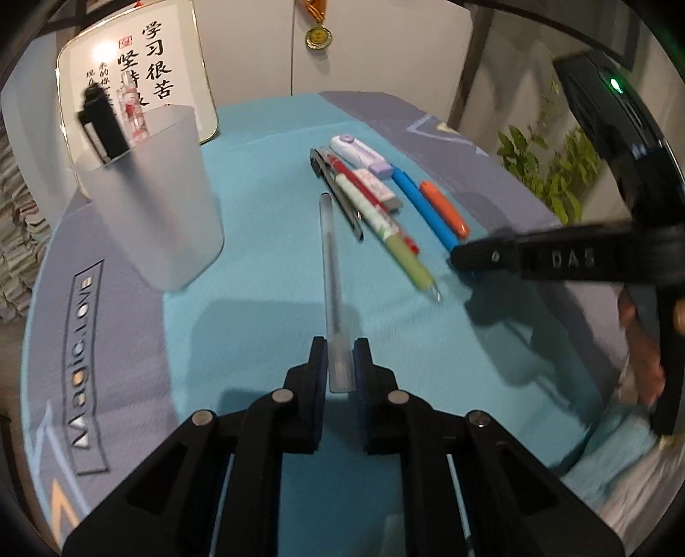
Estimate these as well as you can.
Is it pixel 227,370 or the teal mat at 266,171 that's closer to the camera?
Answer: pixel 227,370
Compute the depth difference, pixel 310,321 minus pixel 374,410.
Answer: 6.5 centimetres
Could you tell me how far apart the teal mat at 266,171 and the frosted plastic cup at 150,201 really are?
Answer: 14.3 centimetres
Could you estimate how far the frosted plastic cup at 150,201 is from the camera?
Answer: 9.4 centimetres
How far is pixel 279,293 from me, looking through this camera?
Answer: 14.8 centimetres
